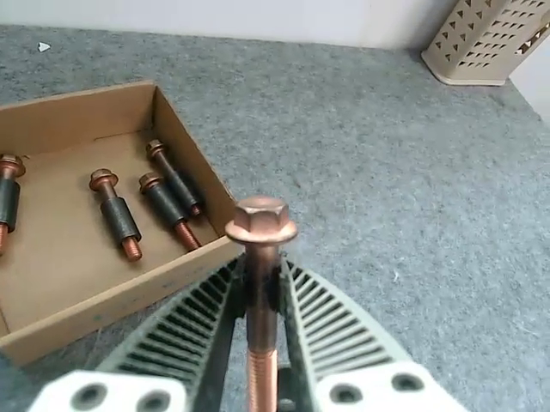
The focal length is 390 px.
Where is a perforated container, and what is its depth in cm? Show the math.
Position in the image: (489, 39)
Opposite edges: (430, 42), (540, 42)
Span in pixels = 540 - 430 = 110 px
Actual span ≈ 14.1 cm
Depth = focal length × actual span / span in pixels = 390 × 14.1 / 110 = 50.0 cm
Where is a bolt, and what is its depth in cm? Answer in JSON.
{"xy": [260, 225], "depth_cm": 10.8}
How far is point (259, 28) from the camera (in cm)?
45.5
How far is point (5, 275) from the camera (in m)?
0.25
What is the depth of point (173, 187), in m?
0.30
